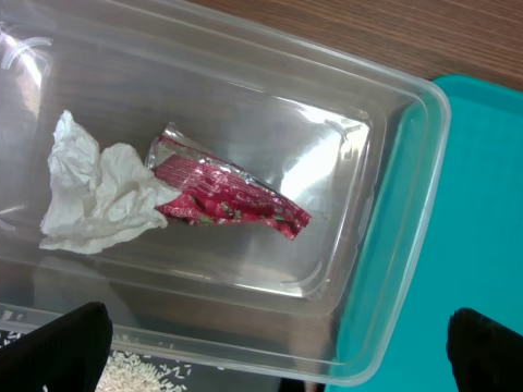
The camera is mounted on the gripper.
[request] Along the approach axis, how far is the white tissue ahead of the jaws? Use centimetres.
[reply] 14.5 centimetres
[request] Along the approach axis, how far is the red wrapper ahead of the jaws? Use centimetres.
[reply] 16.2 centimetres
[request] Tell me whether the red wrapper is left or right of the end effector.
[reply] left
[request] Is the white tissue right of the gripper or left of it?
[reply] left
